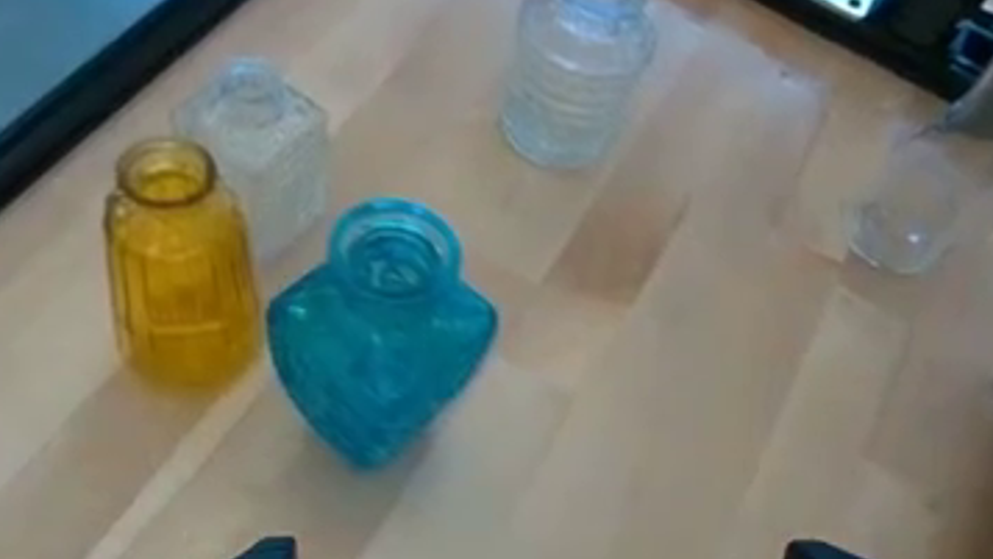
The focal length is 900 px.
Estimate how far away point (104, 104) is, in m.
0.474
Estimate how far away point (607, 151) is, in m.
0.535
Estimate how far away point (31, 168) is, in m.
0.450
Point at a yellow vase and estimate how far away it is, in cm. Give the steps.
Pixel: (179, 237)
Edge pixels: (109, 273), (249, 255)
Size in the image = √((249 − 109)² + (273 − 255)²) = 141 px
Physical size ≈ 5.6 cm
Depth = focal length × physical size ÷ size in the image = 900 × 5.6 ÷ 141 = 35.7 cm
